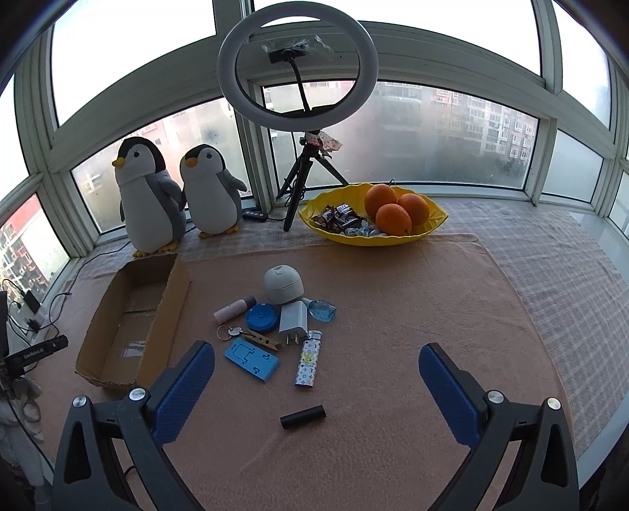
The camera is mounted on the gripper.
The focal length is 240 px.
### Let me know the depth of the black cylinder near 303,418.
Around 23.7 cm.

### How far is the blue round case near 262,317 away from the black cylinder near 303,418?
Around 16.0 cm.

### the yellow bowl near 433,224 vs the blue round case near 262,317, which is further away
The yellow bowl.

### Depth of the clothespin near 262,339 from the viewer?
Around 32.4 cm.

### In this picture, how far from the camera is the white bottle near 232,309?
Around 35.6 cm.

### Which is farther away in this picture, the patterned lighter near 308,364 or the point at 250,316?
The point at 250,316.

